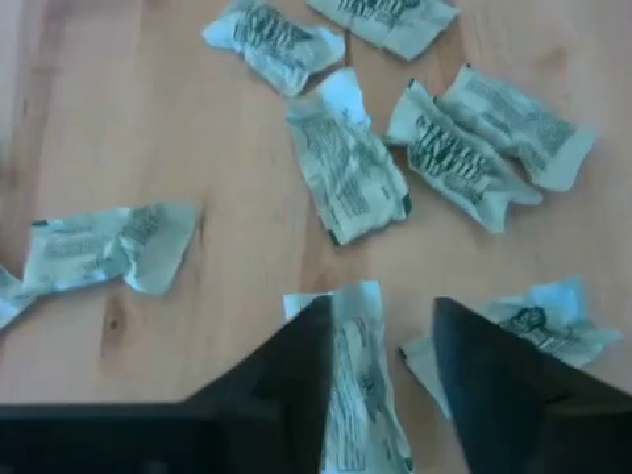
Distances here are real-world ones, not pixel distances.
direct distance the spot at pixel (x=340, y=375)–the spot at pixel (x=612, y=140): 12.1 centimetres
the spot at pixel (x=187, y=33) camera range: 17.8 centimetres
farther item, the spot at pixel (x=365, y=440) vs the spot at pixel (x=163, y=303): The spot at pixel (x=163, y=303)
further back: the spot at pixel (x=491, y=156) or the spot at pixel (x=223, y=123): The spot at pixel (x=223, y=123)
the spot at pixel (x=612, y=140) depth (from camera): 13.9 centimetres
